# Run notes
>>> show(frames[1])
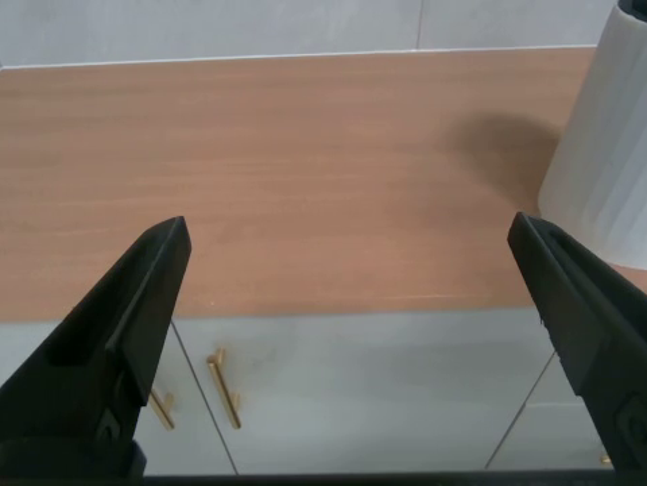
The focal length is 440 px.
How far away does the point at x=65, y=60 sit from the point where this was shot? Around 82.6 cm
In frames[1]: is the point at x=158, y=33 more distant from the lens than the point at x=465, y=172 Yes
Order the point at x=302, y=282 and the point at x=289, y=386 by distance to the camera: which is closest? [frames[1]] The point at x=302, y=282
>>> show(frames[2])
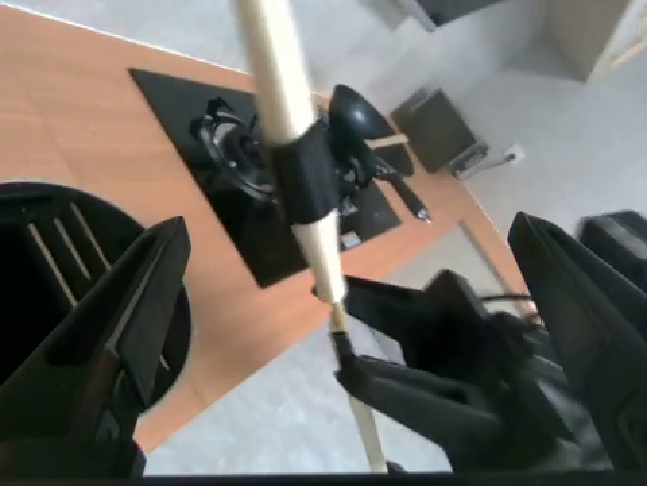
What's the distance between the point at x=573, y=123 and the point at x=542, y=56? Around 28.9 cm
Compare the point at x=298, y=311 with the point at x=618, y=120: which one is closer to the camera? The point at x=298, y=311
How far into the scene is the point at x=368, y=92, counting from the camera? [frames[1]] Around 73.2 cm
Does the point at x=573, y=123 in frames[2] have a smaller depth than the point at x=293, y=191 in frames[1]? No
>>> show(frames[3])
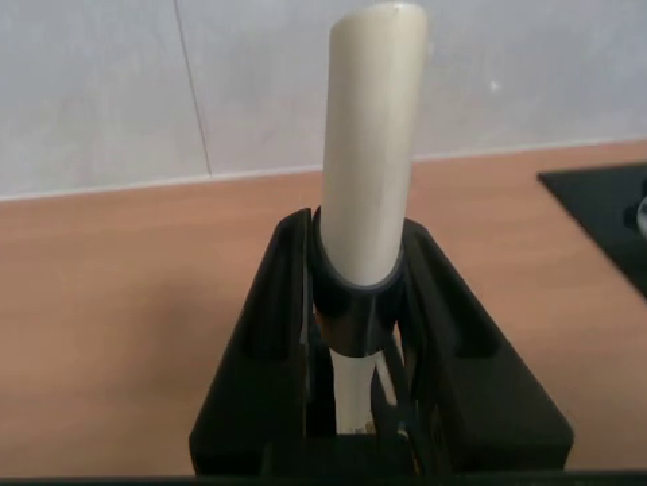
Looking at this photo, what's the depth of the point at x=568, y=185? Around 72.4 cm
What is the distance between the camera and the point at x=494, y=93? Around 73.3 cm
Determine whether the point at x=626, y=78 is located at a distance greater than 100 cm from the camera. No
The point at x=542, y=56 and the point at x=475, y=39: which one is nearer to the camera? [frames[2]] The point at x=475, y=39
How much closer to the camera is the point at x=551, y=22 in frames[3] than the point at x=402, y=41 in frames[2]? 52.2 cm
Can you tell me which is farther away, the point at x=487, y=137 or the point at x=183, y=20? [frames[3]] The point at x=487, y=137
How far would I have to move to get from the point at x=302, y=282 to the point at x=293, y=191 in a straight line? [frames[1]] Around 14.8 cm
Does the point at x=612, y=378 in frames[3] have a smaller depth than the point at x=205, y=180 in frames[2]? Yes
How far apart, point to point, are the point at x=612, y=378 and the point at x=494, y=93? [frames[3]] Around 47.7 cm
